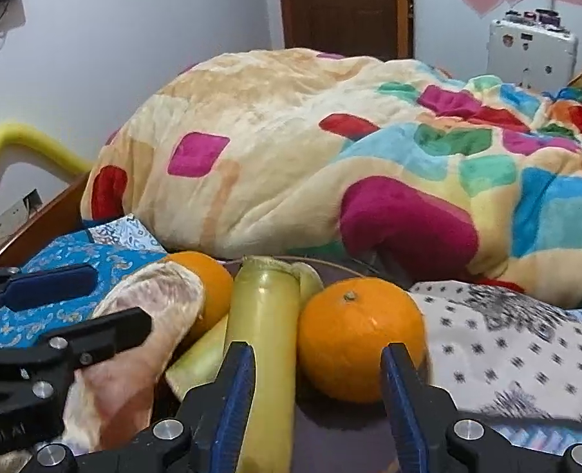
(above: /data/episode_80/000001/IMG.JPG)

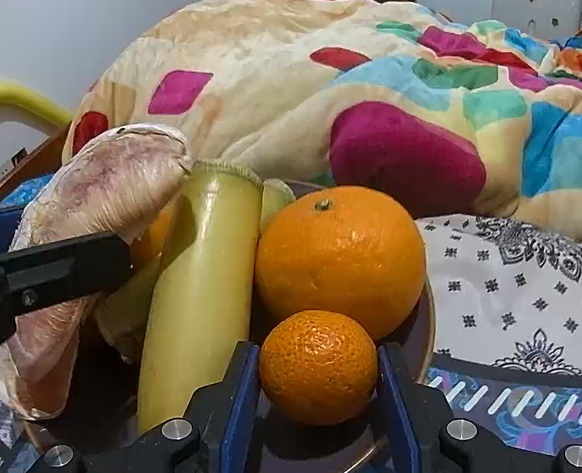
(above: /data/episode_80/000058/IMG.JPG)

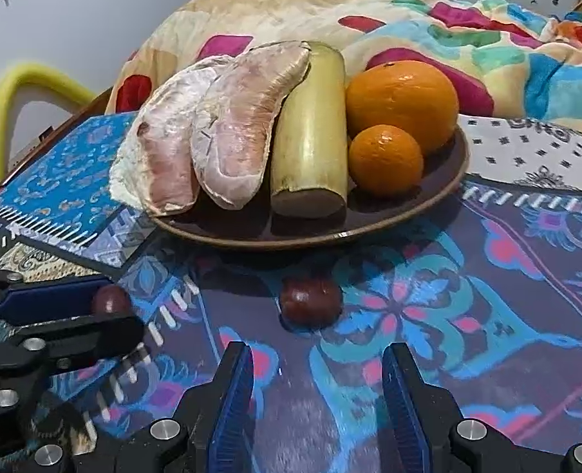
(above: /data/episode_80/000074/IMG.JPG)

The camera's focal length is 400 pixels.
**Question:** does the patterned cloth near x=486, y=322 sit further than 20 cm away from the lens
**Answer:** no

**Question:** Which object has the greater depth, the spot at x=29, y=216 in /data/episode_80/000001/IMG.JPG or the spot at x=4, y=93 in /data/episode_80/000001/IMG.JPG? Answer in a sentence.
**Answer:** I think the spot at x=29, y=216 in /data/episode_80/000001/IMG.JPG.

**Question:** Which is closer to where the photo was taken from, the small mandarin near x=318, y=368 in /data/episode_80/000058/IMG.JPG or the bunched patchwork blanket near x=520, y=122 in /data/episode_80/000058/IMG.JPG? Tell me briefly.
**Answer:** The small mandarin, it seems.

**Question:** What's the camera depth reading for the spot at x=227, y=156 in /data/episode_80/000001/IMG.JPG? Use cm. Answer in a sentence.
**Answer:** The depth is 55.5 cm.

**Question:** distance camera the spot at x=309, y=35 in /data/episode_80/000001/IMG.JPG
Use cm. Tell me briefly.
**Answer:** 249.6 cm from the camera.

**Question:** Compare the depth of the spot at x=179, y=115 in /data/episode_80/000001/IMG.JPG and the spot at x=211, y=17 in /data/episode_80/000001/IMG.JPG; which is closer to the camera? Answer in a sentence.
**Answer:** It's the spot at x=179, y=115 in /data/episode_80/000001/IMG.JPG.

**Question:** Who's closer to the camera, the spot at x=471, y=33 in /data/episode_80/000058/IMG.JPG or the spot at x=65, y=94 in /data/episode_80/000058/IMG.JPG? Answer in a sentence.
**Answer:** The spot at x=471, y=33 in /data/episode_80/000058/IMG.JPG is closer.

